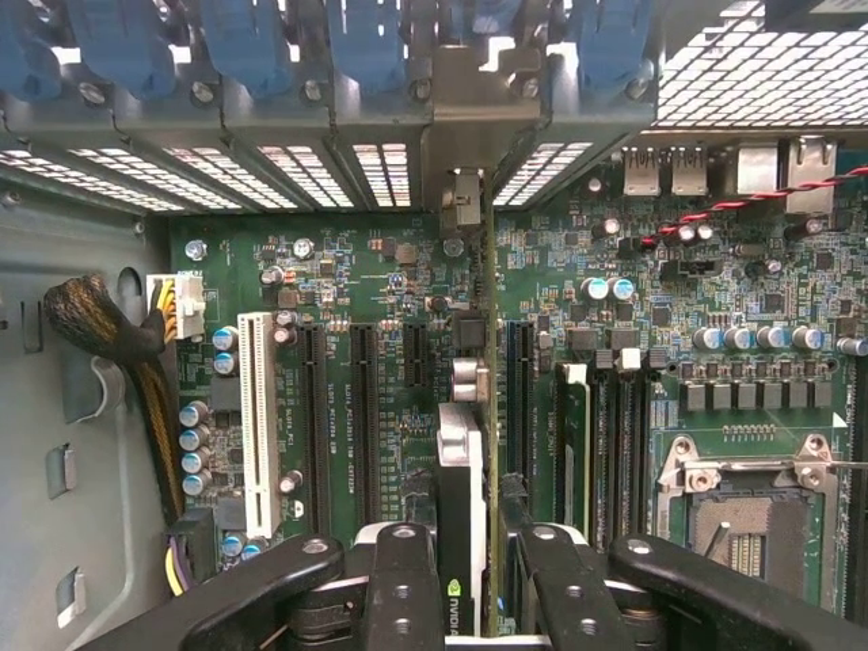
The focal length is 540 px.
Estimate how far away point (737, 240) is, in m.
0.212
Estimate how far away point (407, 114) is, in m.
0.101
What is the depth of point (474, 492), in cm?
13.8
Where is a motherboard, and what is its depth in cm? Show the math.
Position in the image: (676, 385)
Endpoints: (176, 347), (855, 395)
Span in pixels = √((855 - 176)² + (395 - 347)²) = 681 px
Physical span ≈ 27.6 cm
Depth = focal length × physical span / span in pixels = 540 × 27.6 / 681 = 21.9 cm
